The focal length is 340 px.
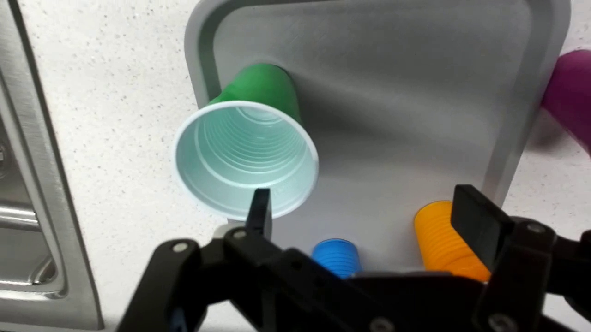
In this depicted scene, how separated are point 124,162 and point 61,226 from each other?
0.455 feet

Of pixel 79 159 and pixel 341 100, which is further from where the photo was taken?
pixel 79 159

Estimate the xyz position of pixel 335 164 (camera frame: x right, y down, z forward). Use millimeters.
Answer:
(39, 2, 357)

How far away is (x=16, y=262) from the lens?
0.509 m

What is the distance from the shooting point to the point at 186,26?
26.3cm

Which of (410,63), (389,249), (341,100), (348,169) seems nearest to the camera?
(410,63)

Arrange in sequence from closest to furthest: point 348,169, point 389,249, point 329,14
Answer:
point 329,14 < point 348,169 < point 389,249

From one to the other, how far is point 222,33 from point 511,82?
10.15 inches

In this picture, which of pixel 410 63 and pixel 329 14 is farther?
pixel 410 63

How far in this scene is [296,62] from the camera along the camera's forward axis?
0.967 feet

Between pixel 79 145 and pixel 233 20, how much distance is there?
0.694 ft

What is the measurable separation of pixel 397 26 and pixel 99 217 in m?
0.389

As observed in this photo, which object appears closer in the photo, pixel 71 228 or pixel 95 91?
pixel 95 91

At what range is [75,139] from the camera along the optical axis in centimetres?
34.4

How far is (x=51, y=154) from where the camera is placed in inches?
13.77

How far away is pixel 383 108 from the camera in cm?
31.9

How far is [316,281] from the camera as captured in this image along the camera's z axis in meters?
0.085

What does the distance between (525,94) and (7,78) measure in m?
0.466

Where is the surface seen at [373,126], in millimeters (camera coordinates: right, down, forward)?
(73, -35, 330)

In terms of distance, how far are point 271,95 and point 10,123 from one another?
0.977 ft

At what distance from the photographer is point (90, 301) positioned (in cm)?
50.1

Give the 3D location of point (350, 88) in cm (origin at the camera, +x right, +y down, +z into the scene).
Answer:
(4.8, -6.8, 30.8)

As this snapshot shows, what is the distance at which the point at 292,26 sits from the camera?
0.910 feet
